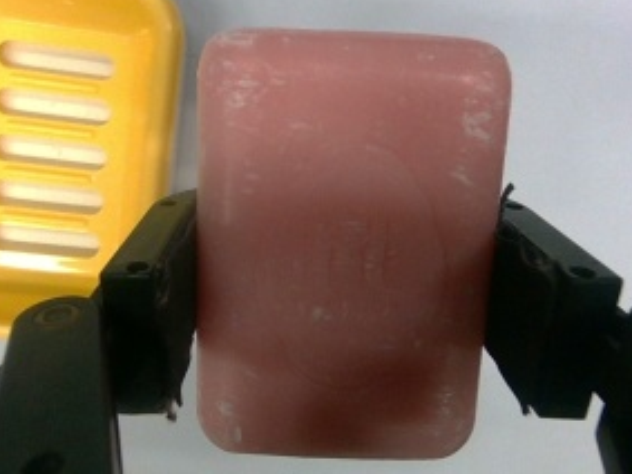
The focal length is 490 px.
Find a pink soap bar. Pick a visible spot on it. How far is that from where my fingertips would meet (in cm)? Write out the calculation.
Where the fingertips would meet: pixel (323, 233), depth ≈ 11.2 cm
Pink soap bar: pixel (353, 119), depth ≈ 6.9 cm
Ahead = object depth − fingertip depth = 6.9 − 11.2 = -4.3 cm
Right of the fingertips ≈ 0.1 cm
Down from the fingertips ≈ -1.9 cm
Straight-line distance = √(ahead² + right² + down²) = √((-4.3)² + 0.1² + (-1.9)²) = 4.7 cm
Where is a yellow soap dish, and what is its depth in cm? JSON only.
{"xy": [30, 39], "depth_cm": 17.8}
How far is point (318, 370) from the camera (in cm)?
7.5
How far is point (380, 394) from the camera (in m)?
0.076
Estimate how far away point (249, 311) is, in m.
0.075
